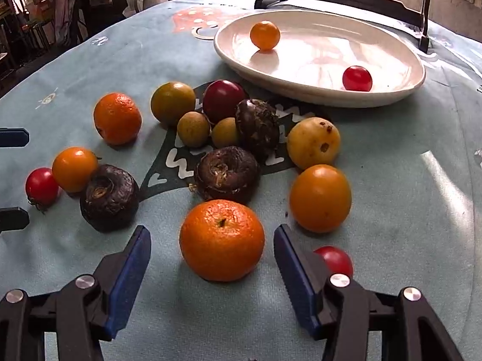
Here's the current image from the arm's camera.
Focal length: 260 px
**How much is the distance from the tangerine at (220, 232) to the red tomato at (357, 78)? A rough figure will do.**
Around 19cm.

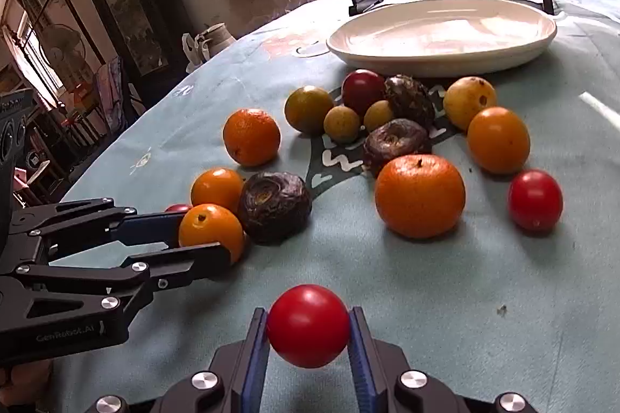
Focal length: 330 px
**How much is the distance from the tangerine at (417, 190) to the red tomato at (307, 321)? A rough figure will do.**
Around 8cm.

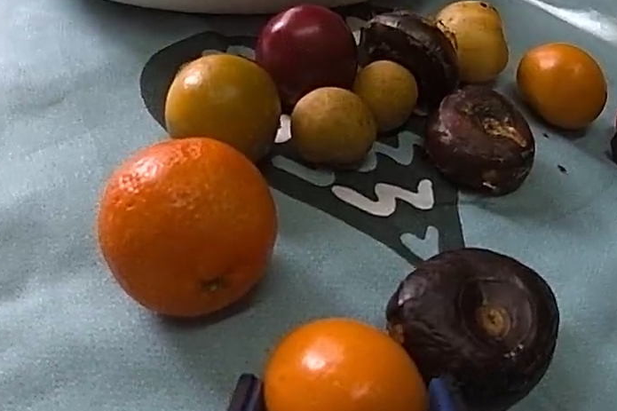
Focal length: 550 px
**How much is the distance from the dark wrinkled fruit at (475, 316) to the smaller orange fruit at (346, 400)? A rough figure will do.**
Around 5cm.

